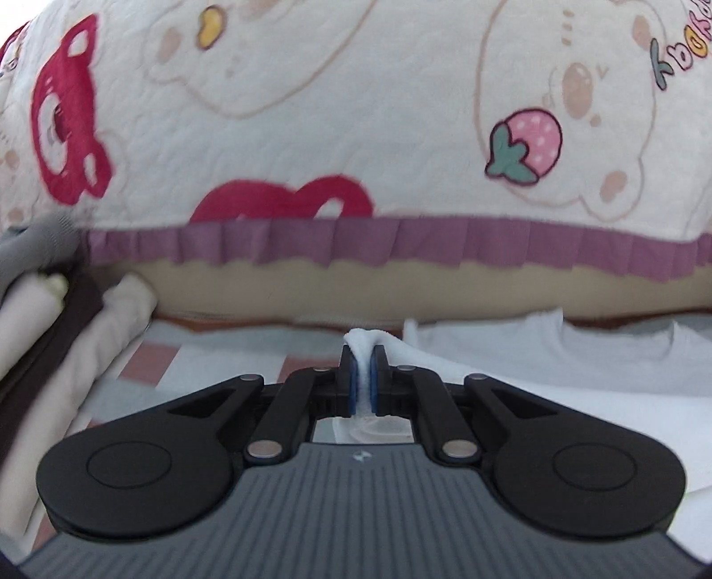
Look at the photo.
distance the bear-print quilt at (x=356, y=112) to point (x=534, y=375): 0.269 m
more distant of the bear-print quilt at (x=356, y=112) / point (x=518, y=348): point (x=518, y=348)
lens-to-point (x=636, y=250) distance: 0.248 m
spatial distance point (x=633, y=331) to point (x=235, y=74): 0.498 m
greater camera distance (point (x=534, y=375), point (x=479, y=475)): point (x=534, y=375)
